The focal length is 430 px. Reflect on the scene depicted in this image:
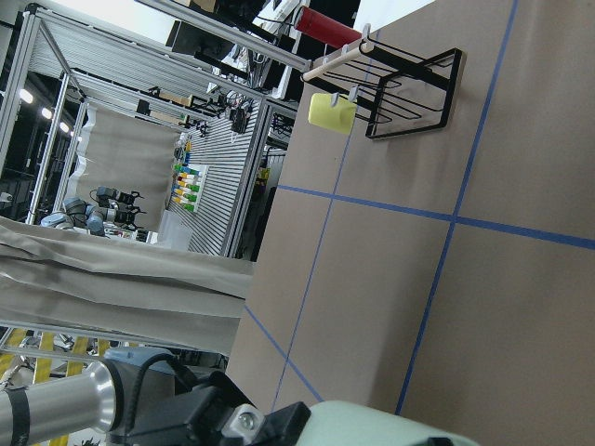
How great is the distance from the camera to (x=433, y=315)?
628 mm

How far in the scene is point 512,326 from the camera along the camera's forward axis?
50.7 cm

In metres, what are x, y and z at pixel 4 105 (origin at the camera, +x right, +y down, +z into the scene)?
(-1.076, -0.426, 1.565)

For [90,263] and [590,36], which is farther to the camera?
[90,263]

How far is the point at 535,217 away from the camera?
512mm

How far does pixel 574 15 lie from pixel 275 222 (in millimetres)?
923

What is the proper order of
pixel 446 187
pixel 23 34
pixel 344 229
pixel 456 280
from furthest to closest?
pixel 23 34, pixel 344 229, pixel 446 187, pixel 456 280

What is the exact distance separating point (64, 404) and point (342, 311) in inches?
19.66

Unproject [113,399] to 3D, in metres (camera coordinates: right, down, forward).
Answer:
(-0.289, 0.280, 0.674)

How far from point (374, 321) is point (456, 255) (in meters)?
0.211

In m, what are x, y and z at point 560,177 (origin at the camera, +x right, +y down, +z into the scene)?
(0.304, -0.052, 0.495)

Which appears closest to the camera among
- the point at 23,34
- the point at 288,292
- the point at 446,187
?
the point at 446,187

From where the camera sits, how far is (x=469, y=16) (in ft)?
2.307

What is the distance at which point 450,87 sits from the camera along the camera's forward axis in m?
0.696

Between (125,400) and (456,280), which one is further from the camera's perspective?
(125,400)

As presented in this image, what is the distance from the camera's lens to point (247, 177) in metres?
1.955

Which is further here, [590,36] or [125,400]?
[125,400]

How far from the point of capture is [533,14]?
583mm

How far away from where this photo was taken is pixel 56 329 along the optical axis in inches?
67.01

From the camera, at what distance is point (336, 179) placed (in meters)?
1.009

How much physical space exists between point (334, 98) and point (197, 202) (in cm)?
204.8

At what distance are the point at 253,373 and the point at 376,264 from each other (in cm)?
60.3

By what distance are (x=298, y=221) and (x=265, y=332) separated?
0.324 m
